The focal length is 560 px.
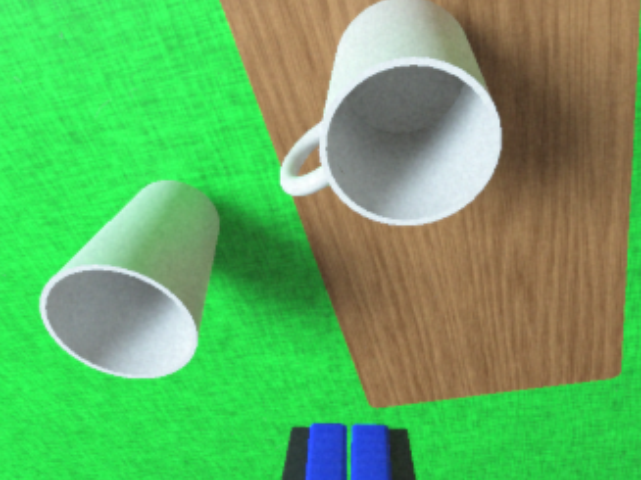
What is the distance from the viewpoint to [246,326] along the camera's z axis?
1.516ft

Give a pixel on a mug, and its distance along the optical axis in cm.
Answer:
(402, 118), 34.3 cm

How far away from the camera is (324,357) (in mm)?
476

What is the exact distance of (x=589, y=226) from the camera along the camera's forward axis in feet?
1.24

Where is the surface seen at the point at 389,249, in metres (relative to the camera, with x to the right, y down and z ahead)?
(0.050, 0.008, 0.404)

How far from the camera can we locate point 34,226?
422 mm

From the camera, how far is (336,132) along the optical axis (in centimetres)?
29.0

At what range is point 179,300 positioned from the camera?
0.30 m

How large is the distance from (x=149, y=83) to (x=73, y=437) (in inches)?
15.86

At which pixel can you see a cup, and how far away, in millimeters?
(126,306), 370 millimeters

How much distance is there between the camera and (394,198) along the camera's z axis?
0.928 ft

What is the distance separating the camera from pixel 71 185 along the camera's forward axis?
39.8cm

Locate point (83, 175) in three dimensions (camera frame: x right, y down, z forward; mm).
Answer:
(-162, -43, 393)
